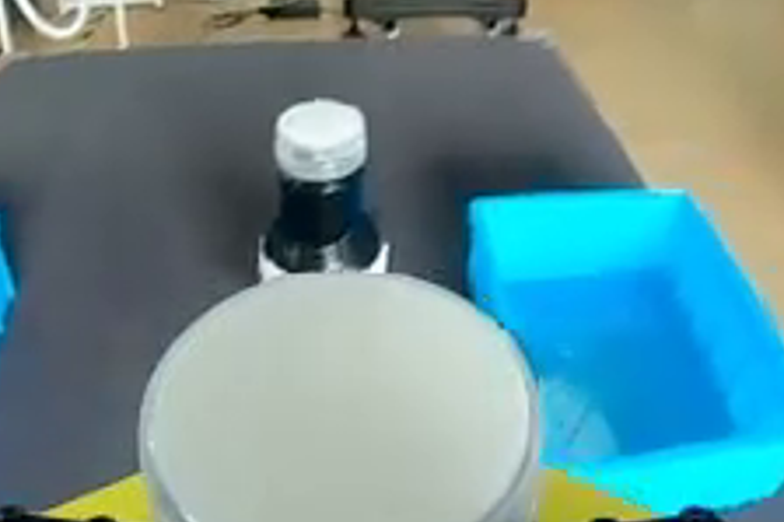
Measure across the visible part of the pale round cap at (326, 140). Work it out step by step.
True size ~ 4.1 cm
Edges: (274, 140), (365, 140)
Size in pixels = 365 - 274 = 91 px
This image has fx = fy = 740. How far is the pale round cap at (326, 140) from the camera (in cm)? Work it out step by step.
Distance from the camera = focal length * true size / size in pixels = 740 * 4.1 / 91 = 33.3 cm
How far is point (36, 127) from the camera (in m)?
0.691
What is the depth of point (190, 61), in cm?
81.3
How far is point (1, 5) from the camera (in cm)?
223.9
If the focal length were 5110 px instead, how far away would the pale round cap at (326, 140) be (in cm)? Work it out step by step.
Distance from the camera = focal length * true size / size in pixels = 5110 * 4.1 / 91 = 230.2 cm
